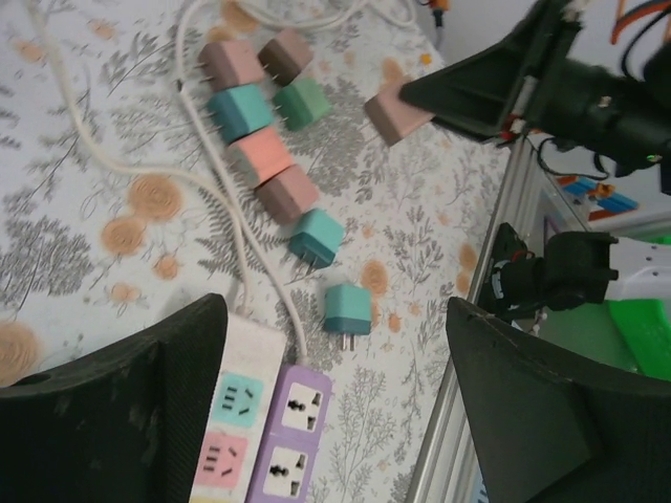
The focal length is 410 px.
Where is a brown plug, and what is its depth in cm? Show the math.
Location: (393, 113)
Opposite edges: (381, 88), (411, 131)
Span in pixels = √((411 - 381)² + (131 - 88)²) = 52 px
True span ≈ 4.2 cm
Depth = focal length · true span / span in pixels = 410 · 4.2 / 52 = 33.1 cm
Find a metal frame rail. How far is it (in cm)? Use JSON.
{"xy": [444, 411], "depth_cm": 48.2}
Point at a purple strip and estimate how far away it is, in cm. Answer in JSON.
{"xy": [293, 430], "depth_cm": 32.9}
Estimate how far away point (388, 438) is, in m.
0.42
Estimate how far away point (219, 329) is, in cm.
14.1
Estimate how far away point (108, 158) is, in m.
0.31
